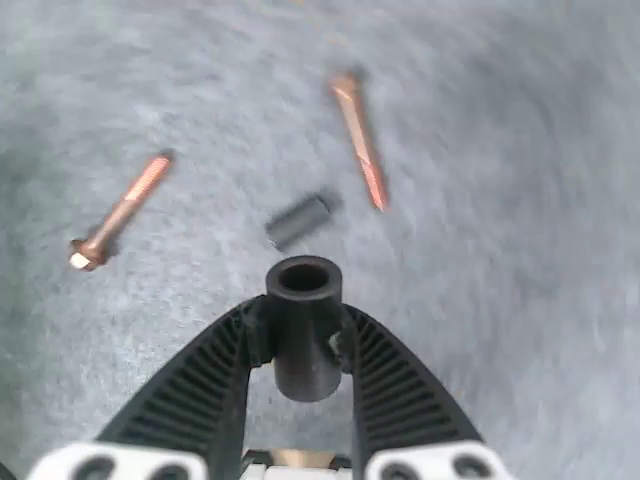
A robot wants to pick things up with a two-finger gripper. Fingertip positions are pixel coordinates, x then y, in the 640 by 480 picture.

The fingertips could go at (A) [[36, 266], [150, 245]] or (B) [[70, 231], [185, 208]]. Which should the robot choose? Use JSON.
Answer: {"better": "A", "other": "slips"}

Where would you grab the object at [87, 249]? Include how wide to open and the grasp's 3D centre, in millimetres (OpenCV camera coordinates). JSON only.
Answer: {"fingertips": [[78, 192], [106, 307]], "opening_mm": 66, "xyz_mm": [-131, 6, 251]}

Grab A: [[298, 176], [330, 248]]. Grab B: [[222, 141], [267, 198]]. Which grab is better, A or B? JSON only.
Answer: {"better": "A", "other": "misses"}

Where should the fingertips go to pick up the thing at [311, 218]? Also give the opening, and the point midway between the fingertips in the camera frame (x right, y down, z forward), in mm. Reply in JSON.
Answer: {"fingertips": [[278, 192], [319, 248]], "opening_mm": 38, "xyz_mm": [-17, -11, 249]}

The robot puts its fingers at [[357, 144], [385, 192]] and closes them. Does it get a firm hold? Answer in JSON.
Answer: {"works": false, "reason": "too_narrow"}

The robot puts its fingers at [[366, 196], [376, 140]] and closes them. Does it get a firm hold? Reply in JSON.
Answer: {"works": false, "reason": "slips"}

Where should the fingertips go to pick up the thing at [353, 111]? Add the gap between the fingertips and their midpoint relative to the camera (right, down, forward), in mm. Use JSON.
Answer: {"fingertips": [[330, 163], [398, 129]], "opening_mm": 40, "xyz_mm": [19, -50, 242]}

